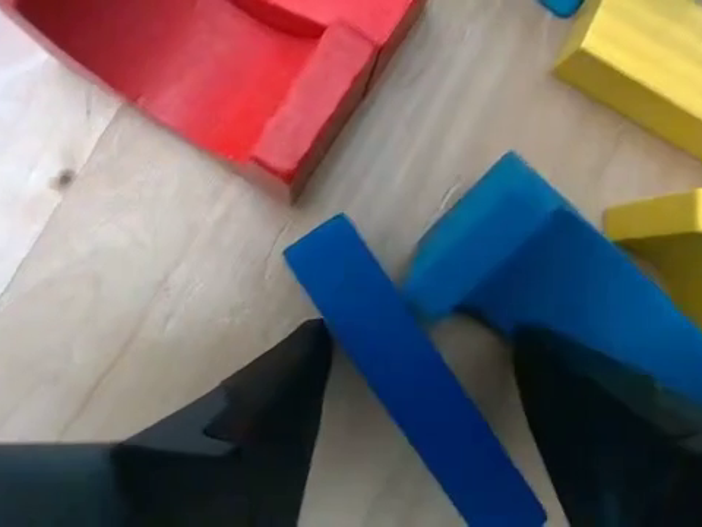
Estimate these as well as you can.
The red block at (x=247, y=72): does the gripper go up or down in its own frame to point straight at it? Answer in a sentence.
In the tool frame, pointing straight at the red block at (x=247, y=72) requires the gripper to move up.
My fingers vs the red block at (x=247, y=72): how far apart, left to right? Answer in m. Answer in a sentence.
The left-right offset of the red block at (x=247, y=72) with respect to the end effector is 0.035 meters left.
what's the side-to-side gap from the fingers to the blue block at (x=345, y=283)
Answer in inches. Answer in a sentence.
Compared with the fingertips, the blue block at (x=345, y=283) sits off to the side by 0.6 inches left.
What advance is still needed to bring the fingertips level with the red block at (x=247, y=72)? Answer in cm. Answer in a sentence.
In the pointing direction, the distance still to close between the jaws and the red block at (x=247, y=72) is 0.5 centimeters.
